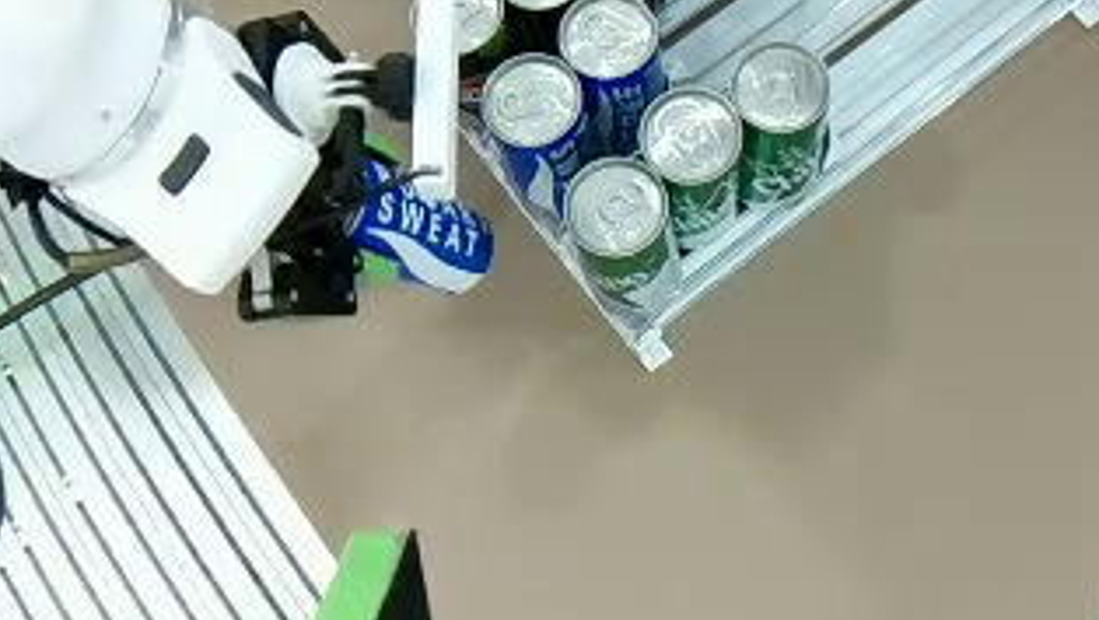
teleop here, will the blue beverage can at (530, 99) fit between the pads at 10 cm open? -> Yes.
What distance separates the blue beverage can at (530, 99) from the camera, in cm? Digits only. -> 63.3
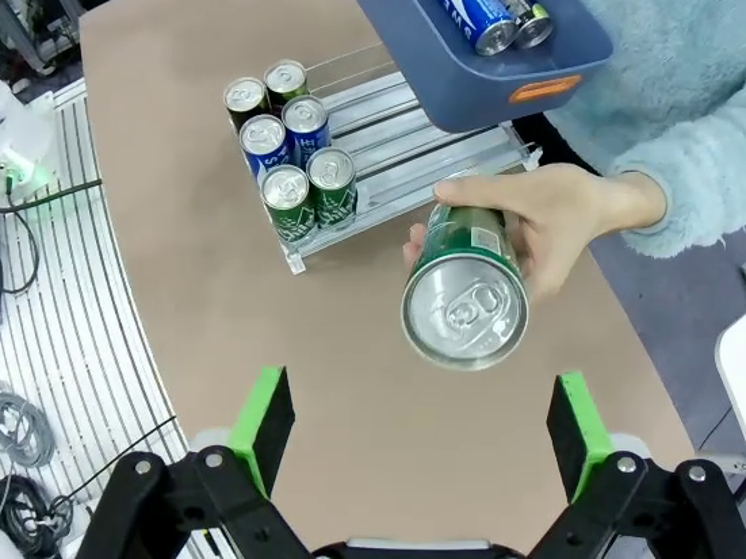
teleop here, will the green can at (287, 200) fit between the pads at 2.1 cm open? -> No.
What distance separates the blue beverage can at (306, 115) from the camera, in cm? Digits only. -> 53.1
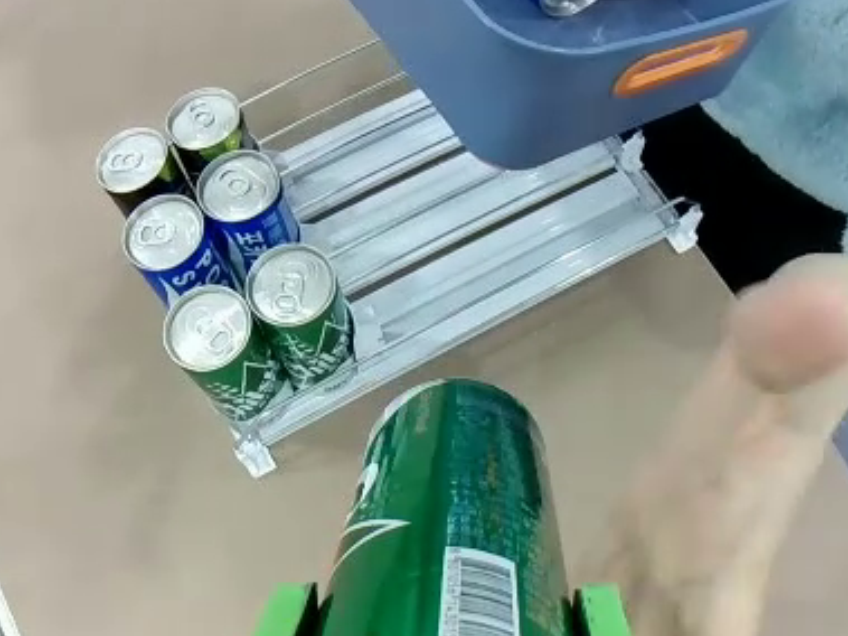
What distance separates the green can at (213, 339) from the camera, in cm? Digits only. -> 43.8
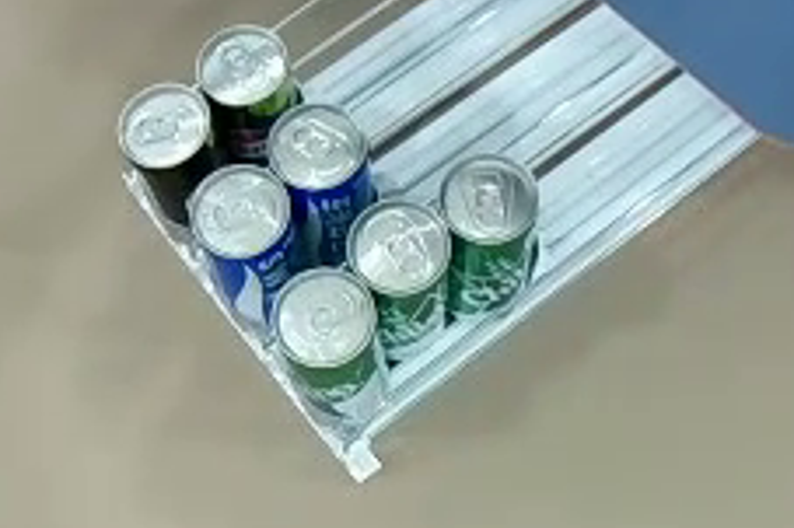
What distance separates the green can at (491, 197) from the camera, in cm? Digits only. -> 63.8
